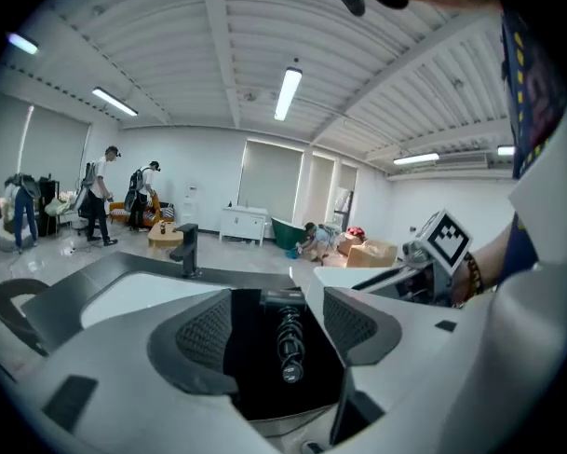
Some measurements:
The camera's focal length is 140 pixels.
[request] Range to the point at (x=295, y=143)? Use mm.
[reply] approx. 3476 mm
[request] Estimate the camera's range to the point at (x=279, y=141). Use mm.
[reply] approx. 3377 mm
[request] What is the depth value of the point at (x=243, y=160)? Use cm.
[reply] approx. 328.8 cm
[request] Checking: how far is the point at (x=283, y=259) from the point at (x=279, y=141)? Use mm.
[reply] approx. 2999 mm
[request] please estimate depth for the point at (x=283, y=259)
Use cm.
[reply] approx. 273.7 cm
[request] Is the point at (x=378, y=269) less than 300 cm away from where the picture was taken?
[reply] yes
